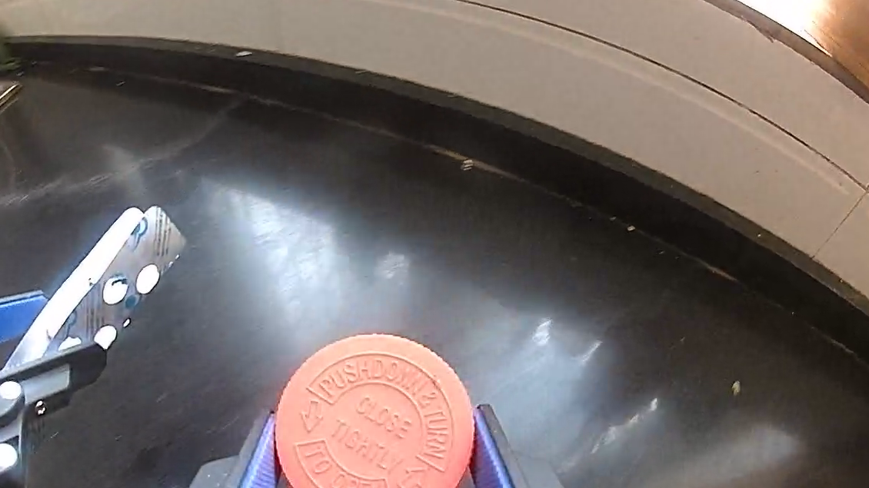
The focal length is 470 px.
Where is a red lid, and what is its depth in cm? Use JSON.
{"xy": [375, 417], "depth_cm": 11.6}
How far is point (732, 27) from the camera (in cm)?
16.4
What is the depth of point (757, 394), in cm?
22.2
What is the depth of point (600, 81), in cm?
24.1
